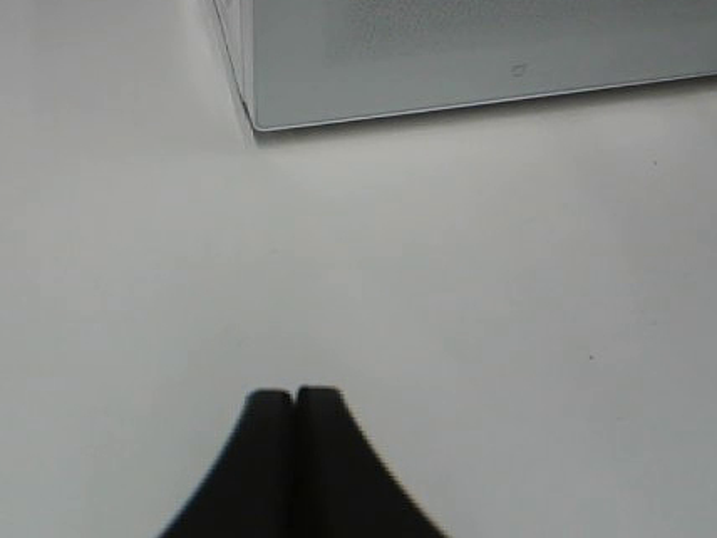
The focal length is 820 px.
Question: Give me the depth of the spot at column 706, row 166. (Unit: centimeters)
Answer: 53.5

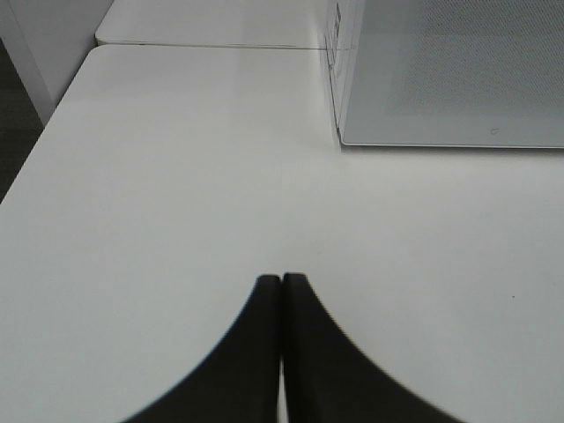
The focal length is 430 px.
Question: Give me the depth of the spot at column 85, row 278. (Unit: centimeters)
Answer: 40.3

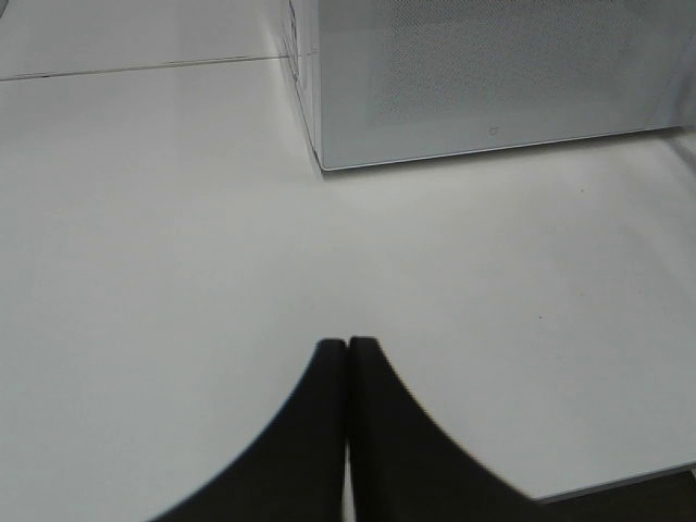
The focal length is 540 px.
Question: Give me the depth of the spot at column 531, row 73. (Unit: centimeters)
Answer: 48.7

